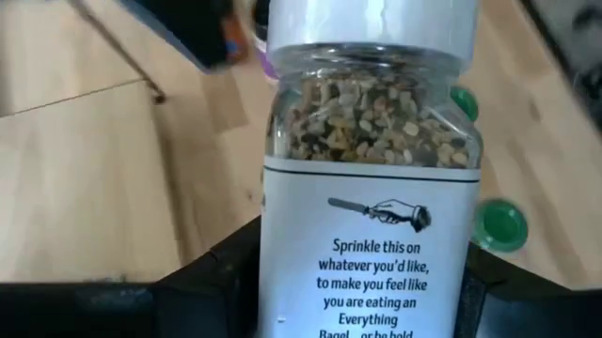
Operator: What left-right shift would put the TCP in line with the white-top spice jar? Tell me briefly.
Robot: About 3 mm to the right.
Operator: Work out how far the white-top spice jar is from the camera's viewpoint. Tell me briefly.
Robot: Roughly 56 mm.
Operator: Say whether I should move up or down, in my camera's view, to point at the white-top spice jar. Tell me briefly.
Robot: Camera frame says up.
